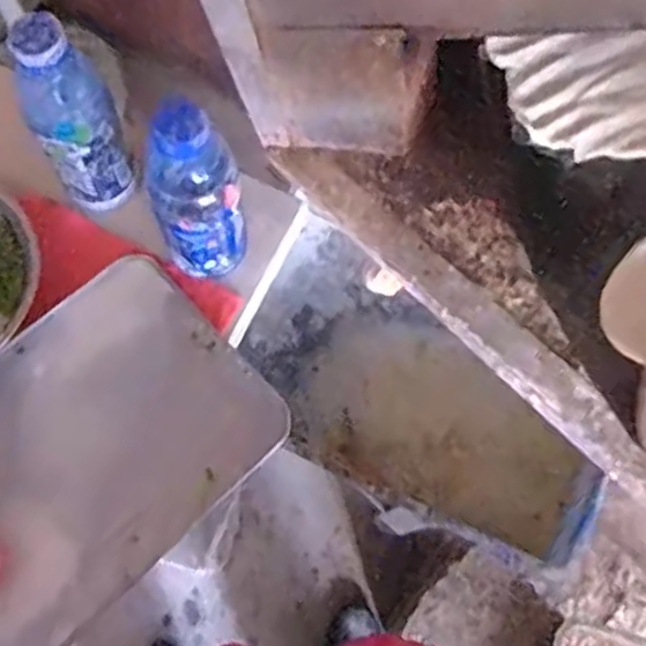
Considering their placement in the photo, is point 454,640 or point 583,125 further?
point 454,640

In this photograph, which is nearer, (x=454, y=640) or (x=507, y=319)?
(x=507, y=319)

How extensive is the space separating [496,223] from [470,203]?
0.025m

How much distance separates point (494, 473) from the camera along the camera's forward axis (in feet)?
3.012

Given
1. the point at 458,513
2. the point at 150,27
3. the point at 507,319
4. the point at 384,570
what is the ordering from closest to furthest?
the point at 507,319
the point at 458,513
the point at 384,570
the point at 150,27

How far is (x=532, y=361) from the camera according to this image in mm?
602

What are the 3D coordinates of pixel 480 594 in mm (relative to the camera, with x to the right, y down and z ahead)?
(228, 398, 1161)

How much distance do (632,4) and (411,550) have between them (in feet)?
3.321

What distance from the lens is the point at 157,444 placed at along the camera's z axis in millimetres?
655

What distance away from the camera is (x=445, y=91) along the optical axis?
615 millimetres

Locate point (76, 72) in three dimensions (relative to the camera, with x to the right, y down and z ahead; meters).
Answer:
(-0.181, -0.184, 0.564)

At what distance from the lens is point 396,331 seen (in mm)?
974

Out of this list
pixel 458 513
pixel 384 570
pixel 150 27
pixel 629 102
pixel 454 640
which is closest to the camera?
pixel 629 102

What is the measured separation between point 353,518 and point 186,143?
3.145 ft

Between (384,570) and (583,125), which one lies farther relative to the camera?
(384,570)

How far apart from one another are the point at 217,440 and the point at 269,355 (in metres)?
0.328

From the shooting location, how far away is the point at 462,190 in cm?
62.3

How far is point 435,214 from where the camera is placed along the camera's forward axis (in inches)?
24.63

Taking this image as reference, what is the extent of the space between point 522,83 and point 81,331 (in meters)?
0.416

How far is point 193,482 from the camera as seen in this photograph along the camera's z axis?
634mm

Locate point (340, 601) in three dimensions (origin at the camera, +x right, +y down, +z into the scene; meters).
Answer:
(0.028, 0.468, 1.313)

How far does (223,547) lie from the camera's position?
1.344m

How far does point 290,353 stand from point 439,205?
1.278ft
